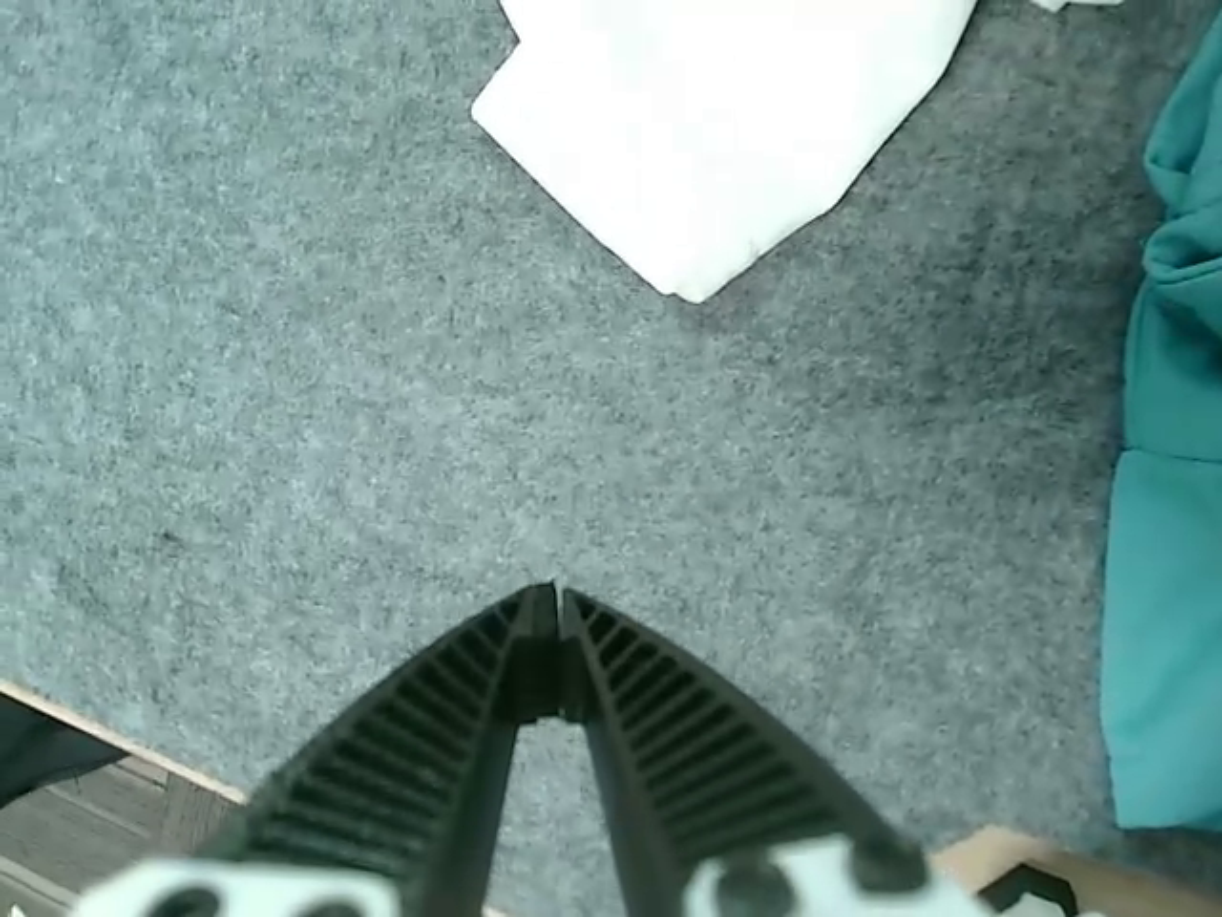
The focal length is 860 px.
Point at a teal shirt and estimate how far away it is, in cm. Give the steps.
Position in the image: (1165, 543)
Opposite edges: (1161, 113), (1161, 824)
Size in the image = 824 - 113 = 711 px
Physical size ~ 17.9 cm
Distance = focal length * physical size / size in the image = 860 * 17.9 / 711 = 21.7 cm
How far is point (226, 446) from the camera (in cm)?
28.2
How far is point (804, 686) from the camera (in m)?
0.247
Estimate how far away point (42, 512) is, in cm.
30.0
